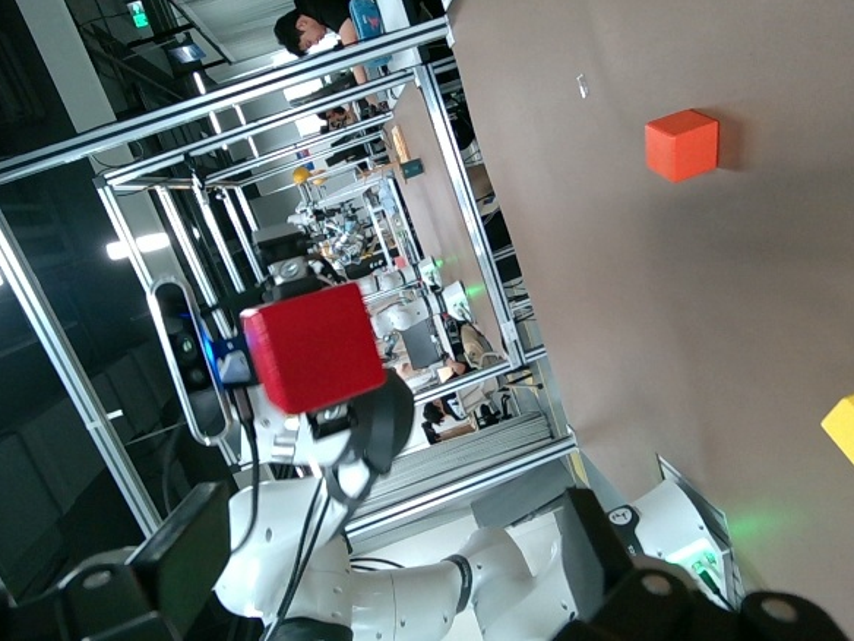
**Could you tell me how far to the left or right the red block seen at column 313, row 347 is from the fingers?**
left 0.049 m

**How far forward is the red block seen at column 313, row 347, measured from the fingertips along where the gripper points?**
0.116 m

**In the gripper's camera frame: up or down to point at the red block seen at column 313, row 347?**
up

